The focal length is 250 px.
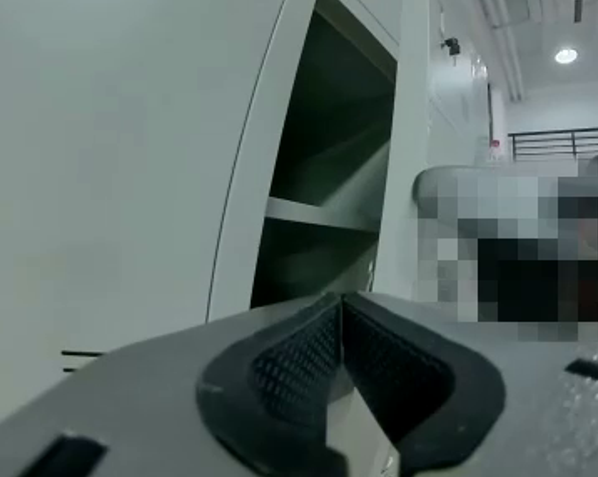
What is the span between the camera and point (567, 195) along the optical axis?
67 mm

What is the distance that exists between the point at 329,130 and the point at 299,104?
0.299 ft

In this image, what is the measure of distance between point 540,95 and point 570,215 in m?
7.42

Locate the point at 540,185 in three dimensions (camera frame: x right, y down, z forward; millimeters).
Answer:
(95, -15, 72)

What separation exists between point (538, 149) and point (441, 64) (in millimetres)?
6588

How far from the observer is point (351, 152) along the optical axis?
0.46 metres

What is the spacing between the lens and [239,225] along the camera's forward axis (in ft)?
0.55

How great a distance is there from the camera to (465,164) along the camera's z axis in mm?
494

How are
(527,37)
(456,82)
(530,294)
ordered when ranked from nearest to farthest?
(530,294) → (456,82) → (527,37)

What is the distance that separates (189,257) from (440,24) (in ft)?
1.99

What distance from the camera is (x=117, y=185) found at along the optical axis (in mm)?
118

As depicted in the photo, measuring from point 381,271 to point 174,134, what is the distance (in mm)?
135

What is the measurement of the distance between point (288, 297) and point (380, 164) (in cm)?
34.3

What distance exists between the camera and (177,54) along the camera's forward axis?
0.12 meters

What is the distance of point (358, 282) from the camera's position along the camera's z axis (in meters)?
0.43

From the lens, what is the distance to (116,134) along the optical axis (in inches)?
4.36

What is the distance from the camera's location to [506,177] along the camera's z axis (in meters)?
0.08

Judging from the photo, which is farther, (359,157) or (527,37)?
(527,37)

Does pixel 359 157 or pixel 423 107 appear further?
pixel 359 157

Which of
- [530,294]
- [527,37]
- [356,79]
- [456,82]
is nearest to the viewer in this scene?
[530,294]

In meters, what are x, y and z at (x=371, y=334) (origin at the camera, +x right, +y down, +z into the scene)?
(0.026, 0.036, 0.092)

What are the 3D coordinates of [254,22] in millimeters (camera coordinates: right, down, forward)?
(-38, -150, 138)

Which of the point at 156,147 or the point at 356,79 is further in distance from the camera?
the point at 356,79
